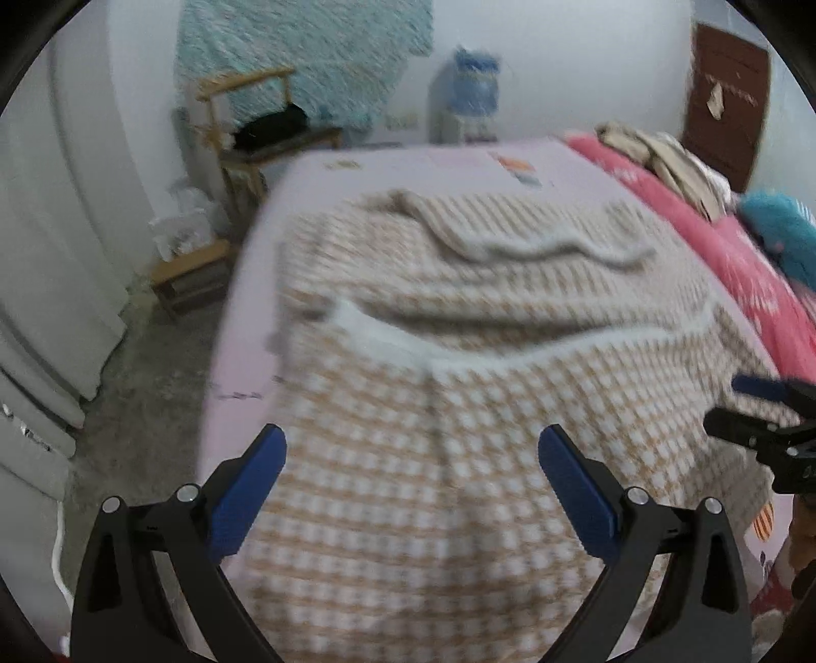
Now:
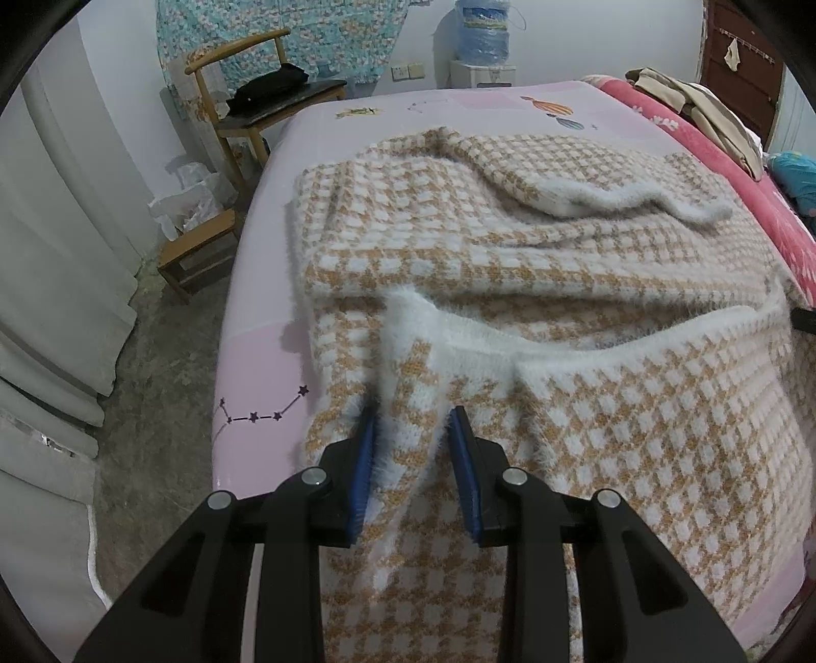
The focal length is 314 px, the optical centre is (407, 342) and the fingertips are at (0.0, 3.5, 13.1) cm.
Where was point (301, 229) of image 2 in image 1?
[285, 263]
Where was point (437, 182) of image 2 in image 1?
[390, 234]
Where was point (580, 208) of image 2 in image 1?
[496, 254]
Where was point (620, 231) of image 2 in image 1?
[531, 271]
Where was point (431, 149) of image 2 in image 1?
[394, 206]
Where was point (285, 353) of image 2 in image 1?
[266, 353]
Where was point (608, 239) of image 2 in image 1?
[519, 277]
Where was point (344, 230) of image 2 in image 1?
[316, 266]
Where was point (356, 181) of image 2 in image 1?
[329, 230]
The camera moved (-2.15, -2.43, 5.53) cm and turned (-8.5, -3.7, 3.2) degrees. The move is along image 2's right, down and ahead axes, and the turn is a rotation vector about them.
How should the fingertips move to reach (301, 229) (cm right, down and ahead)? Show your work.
Match in image 1: (285, 263)
Lens distortion: small
Without the rotation = (285, 263) rotated by (8.5, 3.7, -3.2) degrees = (297, 220)
Disparity in y = 220 − 229 = -9 px, too small to triangulate
Depth by eye ≈ 17.7 cm
Right of the camera ≈ -6.5 cm
Down from the camera ≈ -7.0 cm
From the fingertips = (right, down, depth) − fingertips = (-6.5, -7.0, 17.7) − (0.0, 3.5, 13.1) = (-6.5, -10.5, 4.6) cm
Would closing now pinch that exact spot? no
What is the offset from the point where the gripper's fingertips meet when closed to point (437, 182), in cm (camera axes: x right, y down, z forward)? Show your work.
Match in image 1: (390, 234)
Lens distortion: too large to triangulate
Depth by eye ≈ 16.8 cm
Right of the camera ≈ 1.8 cm
Down from the camera ≈ -9.5 cm
From the fingertips = (right, down, depth) − fingertips = (1.8, -9.5, 16.8) − (0.0, 3.5, 13.1) = (1.8, -13.0, 3.7) cm
Would closing now pinch that exact spot? no
